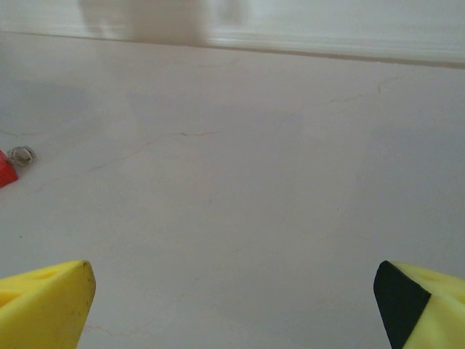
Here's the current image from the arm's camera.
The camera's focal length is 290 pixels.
### whats the distance to the padlock from the gripper fingers
A) 22.7 cm
B) 44.7 cm
C) 31.9 cm
C

